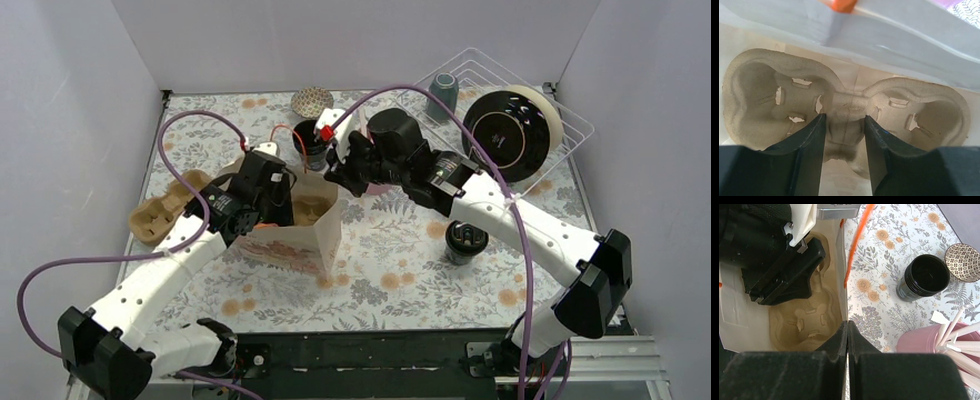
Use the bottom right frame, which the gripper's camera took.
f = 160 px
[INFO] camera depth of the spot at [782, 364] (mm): 33
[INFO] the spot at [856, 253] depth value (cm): 47
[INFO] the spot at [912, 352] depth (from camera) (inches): 13
